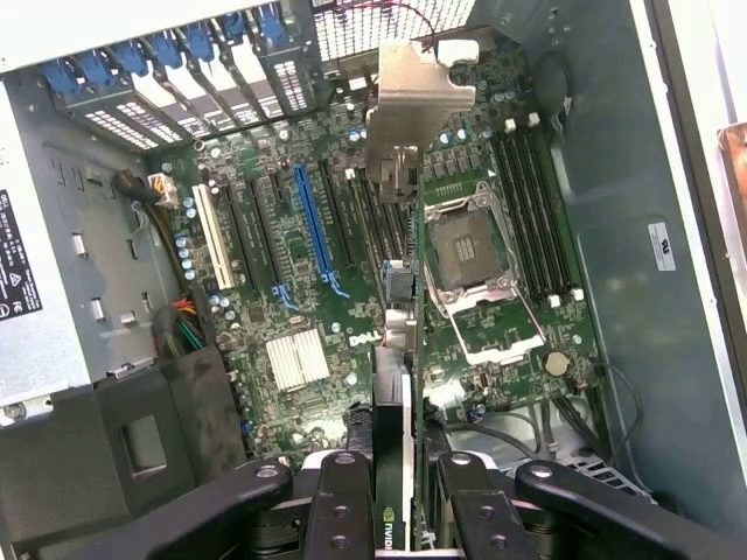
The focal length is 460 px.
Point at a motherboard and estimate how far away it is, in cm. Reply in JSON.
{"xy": [288, 239], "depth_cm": 38.0}
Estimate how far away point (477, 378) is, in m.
0.387
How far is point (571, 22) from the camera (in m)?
0.305
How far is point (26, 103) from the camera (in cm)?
24.5
